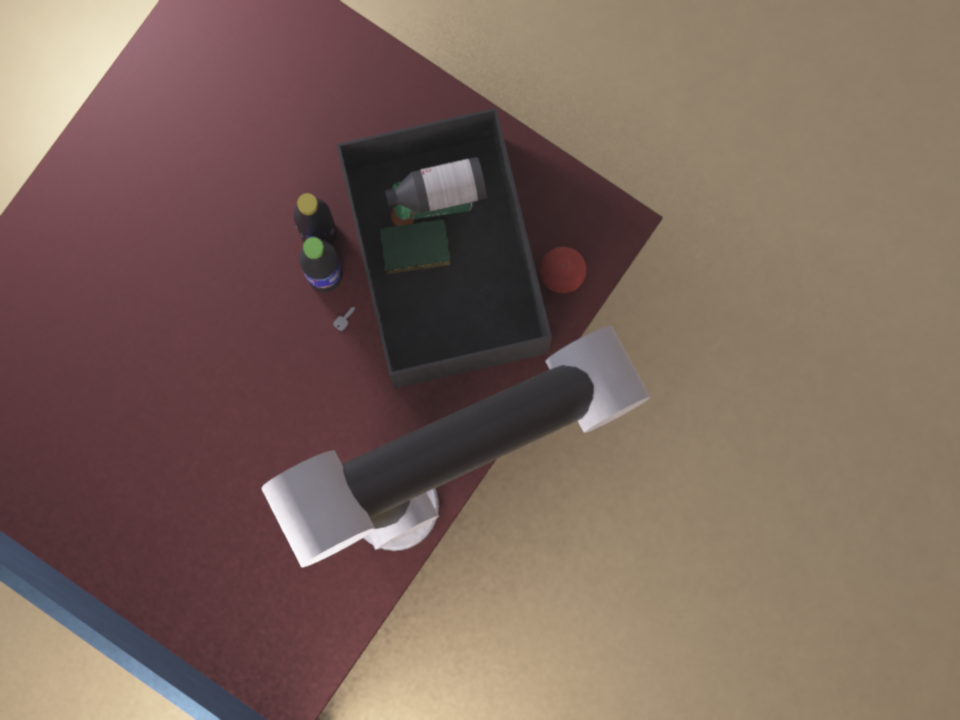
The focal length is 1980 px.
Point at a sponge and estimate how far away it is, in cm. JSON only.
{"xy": [415, 246], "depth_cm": 324.6}
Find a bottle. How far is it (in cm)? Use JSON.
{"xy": [314, 219], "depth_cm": 311.5}
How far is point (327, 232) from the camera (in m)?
3.186
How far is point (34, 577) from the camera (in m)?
2.928
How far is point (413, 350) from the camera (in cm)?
326.2
